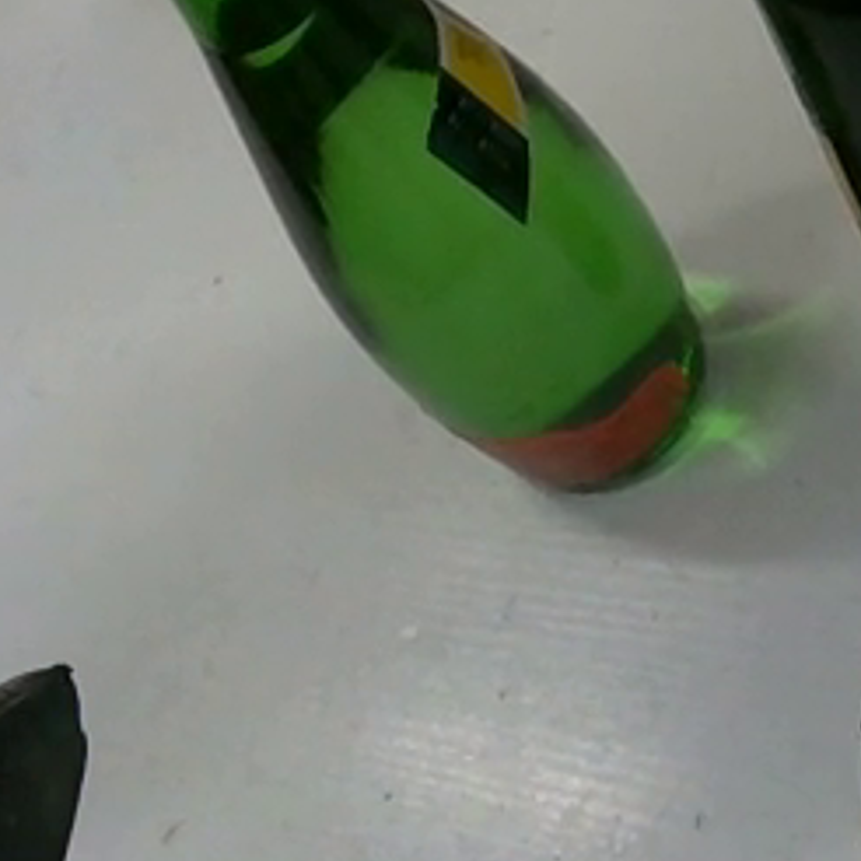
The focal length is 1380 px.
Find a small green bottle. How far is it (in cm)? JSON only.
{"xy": [474, 236], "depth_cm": 26.4}
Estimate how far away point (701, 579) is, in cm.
32.0
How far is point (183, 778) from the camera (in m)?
0.367
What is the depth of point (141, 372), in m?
0.443
